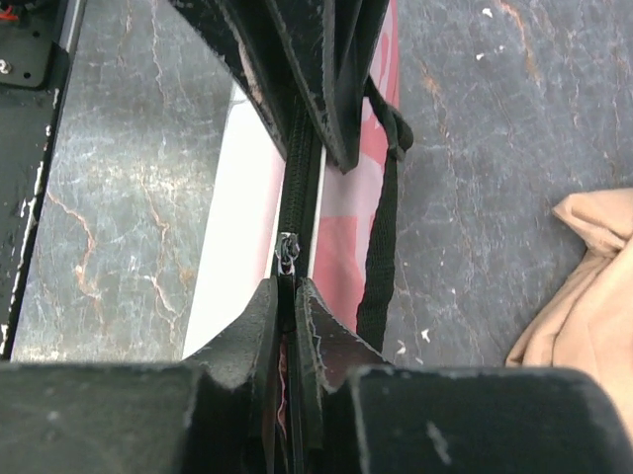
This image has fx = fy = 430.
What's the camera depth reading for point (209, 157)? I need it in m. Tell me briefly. The distance from the camera to point (209, 157) is 0.38 metres.
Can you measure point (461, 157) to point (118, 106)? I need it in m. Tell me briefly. Between point (461, 157) and point (118, 106), the distance is 0.32 metres.
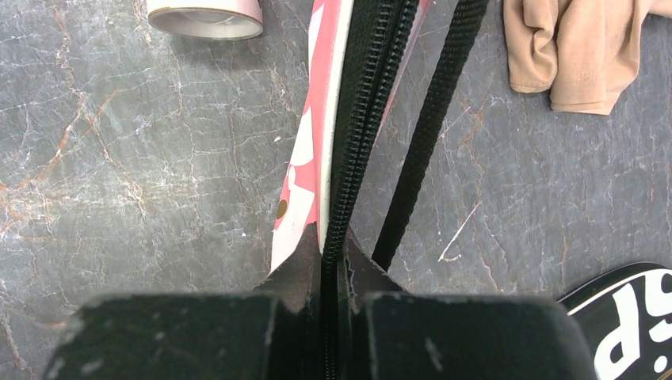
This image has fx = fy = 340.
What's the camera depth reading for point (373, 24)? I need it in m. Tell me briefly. The distance from the camera to point (373, 24) is 0.08 metres.
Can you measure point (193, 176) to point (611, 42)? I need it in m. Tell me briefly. Between point (193, 176) and point (611, 42), the distance is 0.37 metres.
